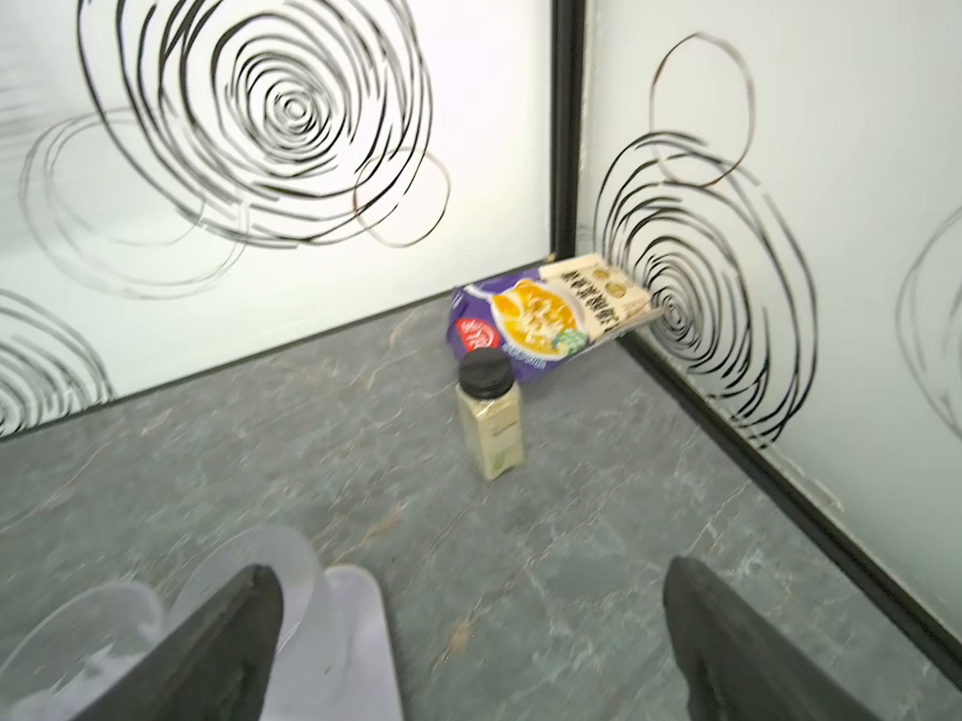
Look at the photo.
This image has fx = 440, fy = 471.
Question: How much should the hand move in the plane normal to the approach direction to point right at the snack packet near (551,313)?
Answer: To line the gripper up with the snack packet near (551,313) in its own frame, it should move 9.9 centimeters right and 12.7 centimeters down.

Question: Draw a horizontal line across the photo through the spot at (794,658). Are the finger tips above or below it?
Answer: The finger tips appear above the spot at (794,658) in the photo.

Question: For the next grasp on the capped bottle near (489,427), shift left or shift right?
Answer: Right for the capped bottle near (489,427).

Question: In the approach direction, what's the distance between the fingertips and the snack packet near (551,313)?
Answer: Around 40.0 centimeters to go.

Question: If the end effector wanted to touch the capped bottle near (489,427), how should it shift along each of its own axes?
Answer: Shift 1.8 centimeters right, 12.6 centimeters down and 20.8 centimeters forward.

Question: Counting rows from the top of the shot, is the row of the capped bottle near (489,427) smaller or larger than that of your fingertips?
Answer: The row number is smaller for the capped bottle near (489,427).

